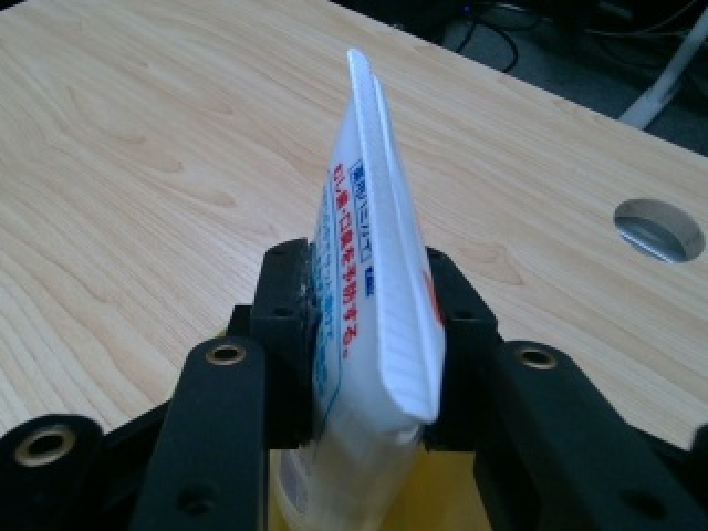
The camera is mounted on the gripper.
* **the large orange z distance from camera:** Large orange not visible
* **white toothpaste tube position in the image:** column 379, row 299
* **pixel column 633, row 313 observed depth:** 0.26 m
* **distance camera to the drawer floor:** No drawer floor in this image
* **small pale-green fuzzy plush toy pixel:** Can't see any small pale-green fuzzy plush toy
